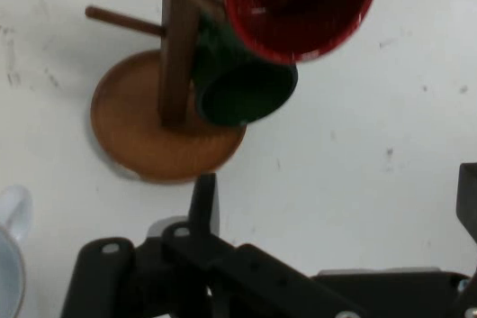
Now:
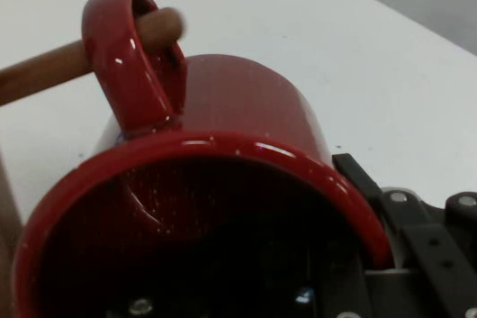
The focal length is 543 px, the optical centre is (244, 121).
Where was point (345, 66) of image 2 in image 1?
out of view
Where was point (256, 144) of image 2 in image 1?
out of view
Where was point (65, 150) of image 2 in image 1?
[155, 13]
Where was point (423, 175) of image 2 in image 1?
[400, 0]
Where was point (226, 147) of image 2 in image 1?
out of view
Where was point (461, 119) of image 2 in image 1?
out of view
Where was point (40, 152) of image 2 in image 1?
[139, 16]
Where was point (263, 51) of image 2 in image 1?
out of view
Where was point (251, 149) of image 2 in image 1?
out of view
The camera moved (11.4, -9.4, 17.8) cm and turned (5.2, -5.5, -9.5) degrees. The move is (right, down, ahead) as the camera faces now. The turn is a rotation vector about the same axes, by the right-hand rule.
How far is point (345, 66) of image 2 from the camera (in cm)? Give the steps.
Same point in image 1: out of view, so can't triangulate
Depth by eye ~ 53.2 cm
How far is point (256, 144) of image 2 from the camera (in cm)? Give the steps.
Same point in image 1: out of view, so can't triangulate
Depth by eye ~ 11.9 cm
